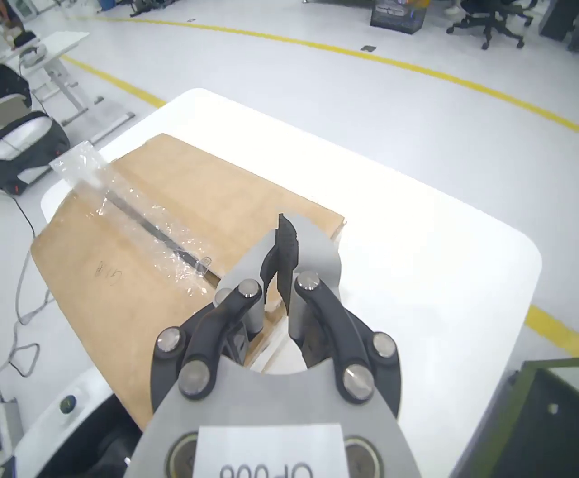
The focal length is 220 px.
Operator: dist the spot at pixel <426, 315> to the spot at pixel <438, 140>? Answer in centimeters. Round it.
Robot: approx 143 cm
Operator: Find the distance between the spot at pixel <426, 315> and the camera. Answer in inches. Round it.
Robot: 12 in, roughly.
